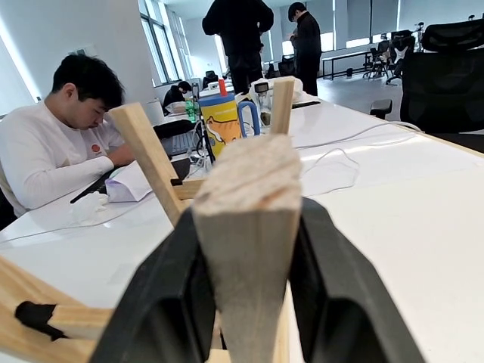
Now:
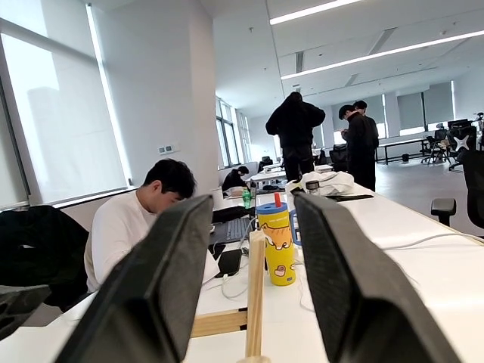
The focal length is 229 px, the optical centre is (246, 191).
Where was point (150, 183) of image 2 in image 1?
[61, 88]
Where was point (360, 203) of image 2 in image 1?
[308, 109]
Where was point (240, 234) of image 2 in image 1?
[187, 145]
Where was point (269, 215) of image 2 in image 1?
[214, 106]
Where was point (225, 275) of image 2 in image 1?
hidden
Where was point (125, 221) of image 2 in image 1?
[38, 136]
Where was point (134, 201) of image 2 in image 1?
[46, 113]
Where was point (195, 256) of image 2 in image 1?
on the gripper
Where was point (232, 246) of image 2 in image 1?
[179, 157]
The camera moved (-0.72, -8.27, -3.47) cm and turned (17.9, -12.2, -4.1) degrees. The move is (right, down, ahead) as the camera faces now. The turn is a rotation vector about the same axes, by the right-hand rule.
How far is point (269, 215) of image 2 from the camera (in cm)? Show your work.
In image 1: (214, 106)
Lens distortion: small
With the camera's turn undone = (214, 106) rotated by (-17.9, 12.2, 4.1) degrees = (267, 181)
Shift in y = 181 - 215 = -34 px
Pixels from centre = 181 - 191 = -10 px
Depth = (focal length · move down - pixels from centre · move ahead) / shift = (229 · (-8.27) - (-10) · (-3.47)) / (-34) = (-1893.83 - 34.7) / (-34) = -1928.53 / (-34) = 56.7 cm
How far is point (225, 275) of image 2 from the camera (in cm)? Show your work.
In image 1: hidden, so can't triangulate
Estimated depth ≈ 69.6 cm
